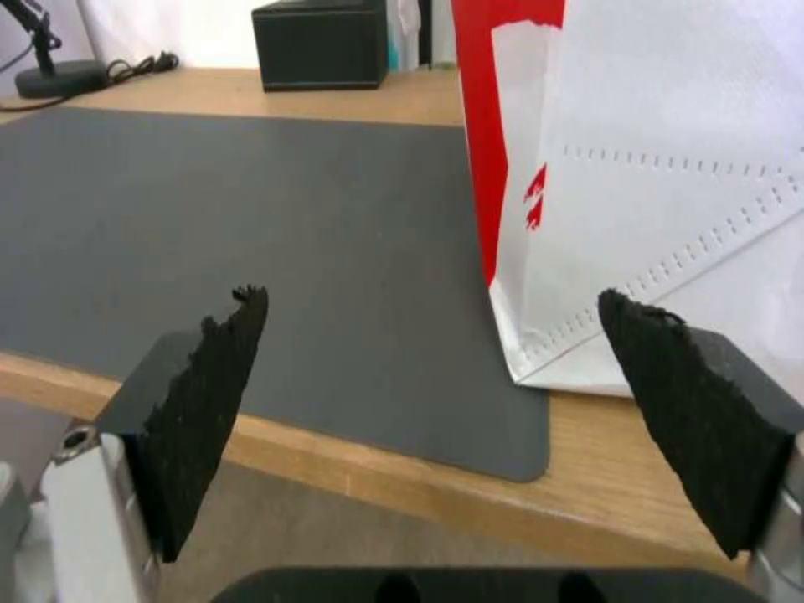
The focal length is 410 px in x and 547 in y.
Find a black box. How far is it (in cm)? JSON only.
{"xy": [316, 44], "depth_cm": 65.9}
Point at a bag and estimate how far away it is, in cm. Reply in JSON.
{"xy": [635, 136], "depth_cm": 16.4}
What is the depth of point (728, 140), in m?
0.154
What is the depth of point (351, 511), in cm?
104.1
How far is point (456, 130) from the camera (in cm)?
51.6
